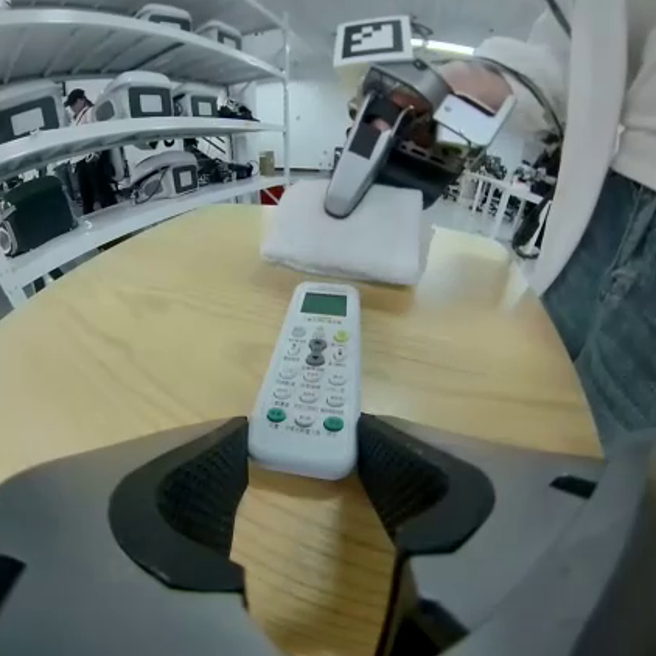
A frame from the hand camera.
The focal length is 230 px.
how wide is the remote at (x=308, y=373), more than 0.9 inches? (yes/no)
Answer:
yes
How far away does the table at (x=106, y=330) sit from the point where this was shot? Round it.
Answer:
7 inches
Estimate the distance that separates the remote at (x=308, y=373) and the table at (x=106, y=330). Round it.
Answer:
7 inches
